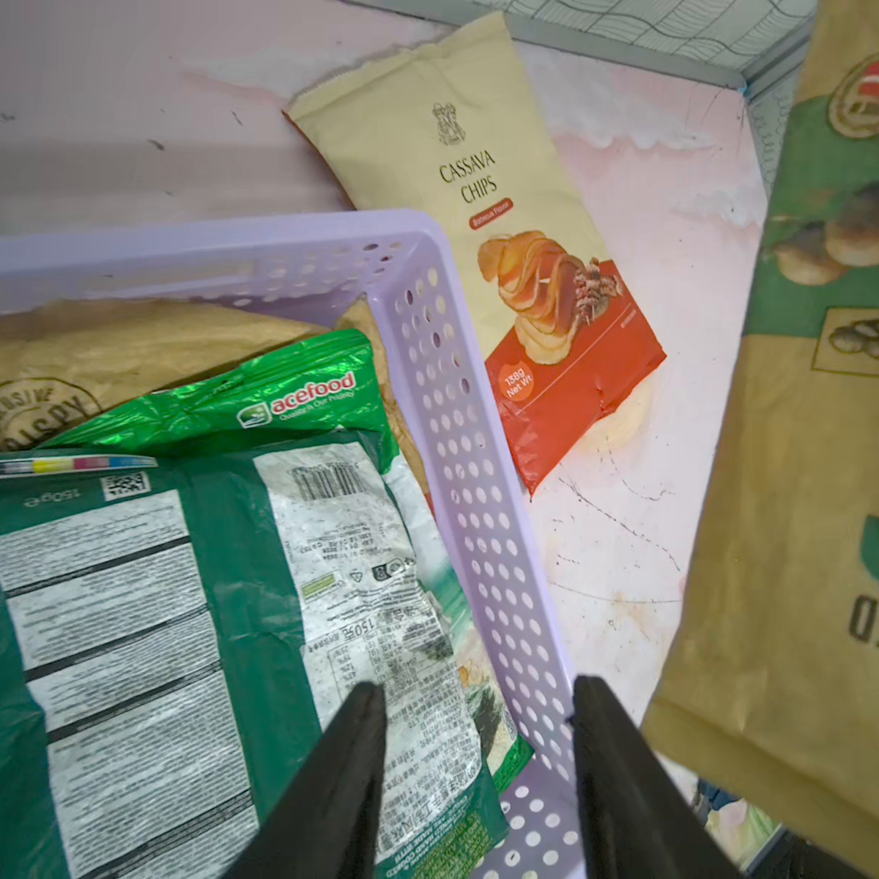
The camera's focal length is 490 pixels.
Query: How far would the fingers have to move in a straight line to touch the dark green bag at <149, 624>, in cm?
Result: 17.1 cm
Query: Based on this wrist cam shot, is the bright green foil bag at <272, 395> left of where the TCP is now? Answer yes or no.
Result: yes
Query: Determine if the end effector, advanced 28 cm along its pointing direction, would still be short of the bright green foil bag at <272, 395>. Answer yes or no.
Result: no
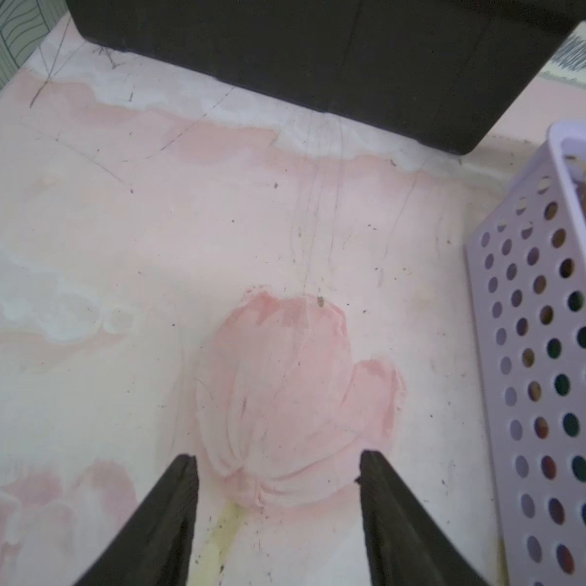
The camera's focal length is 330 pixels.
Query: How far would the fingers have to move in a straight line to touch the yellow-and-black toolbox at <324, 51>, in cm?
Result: 23.9 cm
